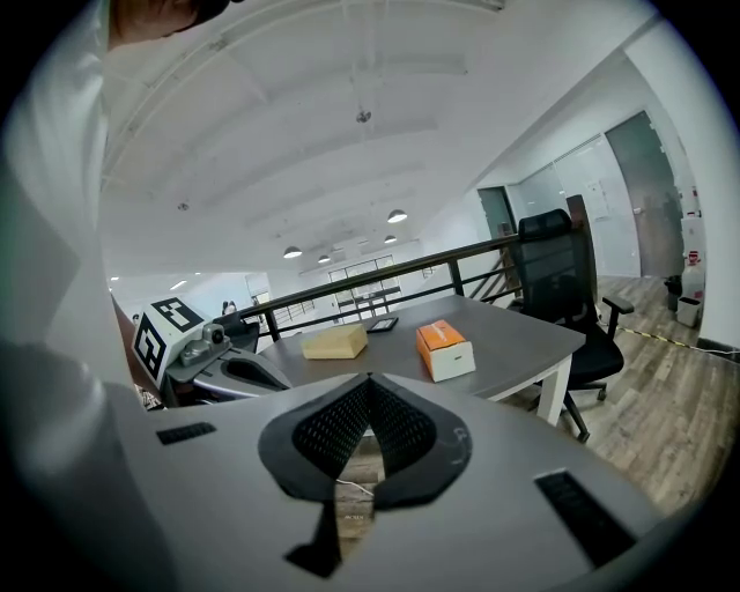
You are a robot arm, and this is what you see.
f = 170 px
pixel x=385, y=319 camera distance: 0.88 m.
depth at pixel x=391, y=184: 4.07 m.
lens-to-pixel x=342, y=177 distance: 3.64 m.
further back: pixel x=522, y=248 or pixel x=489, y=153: Pixel x=489, y=153.
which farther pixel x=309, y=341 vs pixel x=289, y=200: Pixel x=289, y=200.
